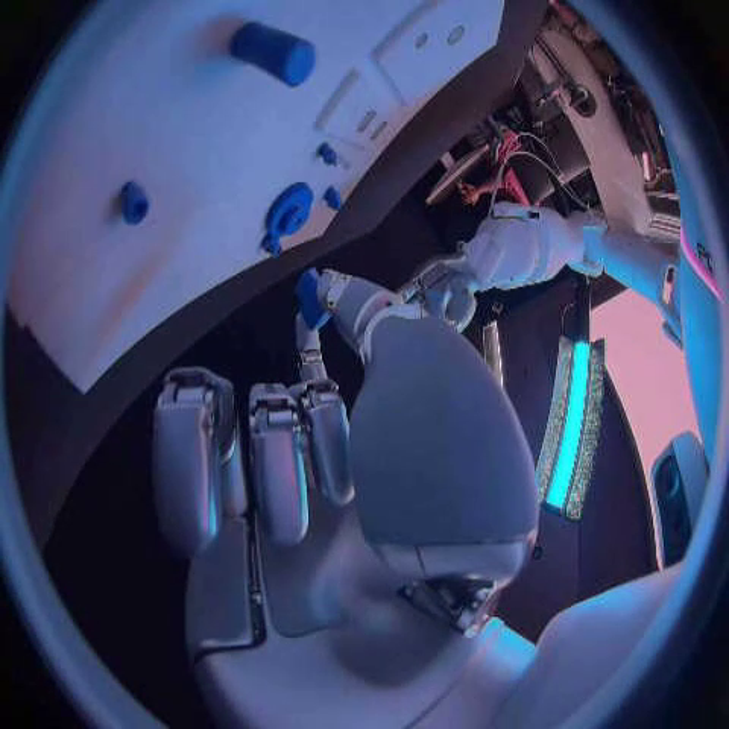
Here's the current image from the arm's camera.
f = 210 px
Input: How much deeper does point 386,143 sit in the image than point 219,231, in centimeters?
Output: 8.5 cm.
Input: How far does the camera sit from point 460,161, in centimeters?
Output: 104.2 cm.
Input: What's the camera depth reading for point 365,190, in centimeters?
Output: 33.9 cm.
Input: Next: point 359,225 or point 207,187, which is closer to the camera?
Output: Point 207,187.
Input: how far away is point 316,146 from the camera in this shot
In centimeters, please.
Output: 14.9 cm.
